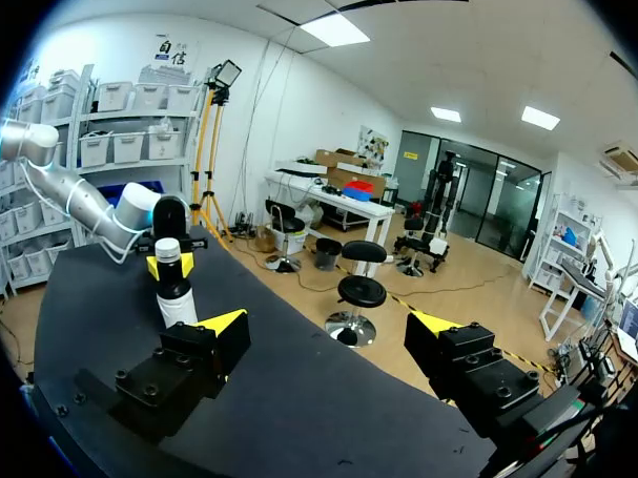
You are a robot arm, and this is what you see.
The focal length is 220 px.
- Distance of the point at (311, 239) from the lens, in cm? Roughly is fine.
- 289cm
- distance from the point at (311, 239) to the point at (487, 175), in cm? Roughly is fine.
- 407cm
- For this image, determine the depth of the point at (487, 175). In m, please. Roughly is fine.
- 3.67m
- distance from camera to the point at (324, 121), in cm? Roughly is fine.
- 304cm
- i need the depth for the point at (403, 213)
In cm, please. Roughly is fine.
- 492cm
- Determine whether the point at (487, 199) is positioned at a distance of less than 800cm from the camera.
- Yep
